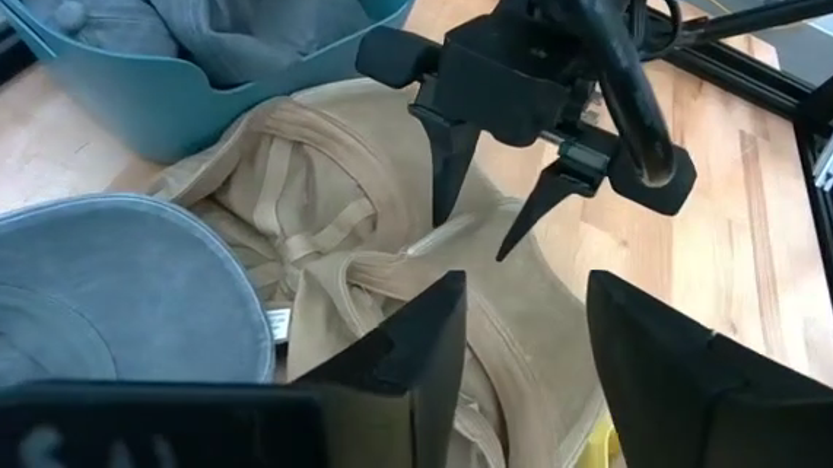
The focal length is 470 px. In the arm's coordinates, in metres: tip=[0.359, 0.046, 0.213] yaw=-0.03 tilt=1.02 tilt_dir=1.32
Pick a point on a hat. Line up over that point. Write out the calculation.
Hat: pixel (132, 305)
Where the gripper would land: (364, 450)
Error right in the picture ~ -0.133 m
Error up in the picture ~ 0.052 m
Picture right, in the arm's axes = (cos(yaw), sin(yaw)) = (cos(-0.03), sin(-0.03)) = (1.000, -0.030)
Picture up, in the arm's axes = (-sin(yaw), cos(yaw)) = (0.030, 1.000)
Move = error right * picture right + error up * picture up = -0.133 * (1.000, -0.030) + 0.052 * (0.030, 1.000) = (-0.131, 0.056) m
New position = tip + move = (0.359, 0.046) + (-0.131, 0.056) = (0.228, 0.102) m
Length of the move = sqrt((-0.131)**2 + 0.056**2) = 0.142 m
Lined up already (within 0.02 m)? 0.142 >= 0.02, so no
